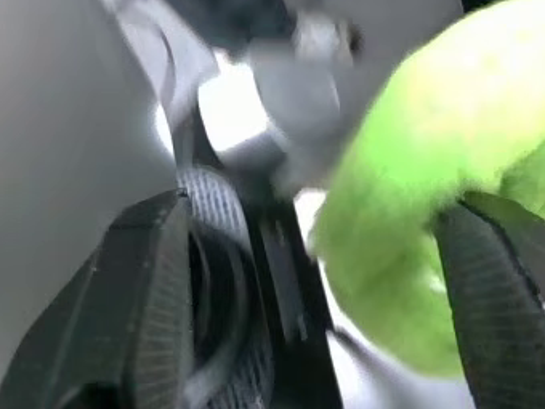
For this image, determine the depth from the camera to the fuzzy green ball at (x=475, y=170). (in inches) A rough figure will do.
Roughly 4 in.

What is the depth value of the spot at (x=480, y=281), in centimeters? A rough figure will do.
Roughly 9 cm.

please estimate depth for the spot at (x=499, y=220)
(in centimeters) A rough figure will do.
Roughly 8 cm.

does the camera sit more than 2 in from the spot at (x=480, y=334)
Yep.

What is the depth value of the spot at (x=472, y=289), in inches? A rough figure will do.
Roughly 4 in.

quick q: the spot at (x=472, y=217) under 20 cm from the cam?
Yep.

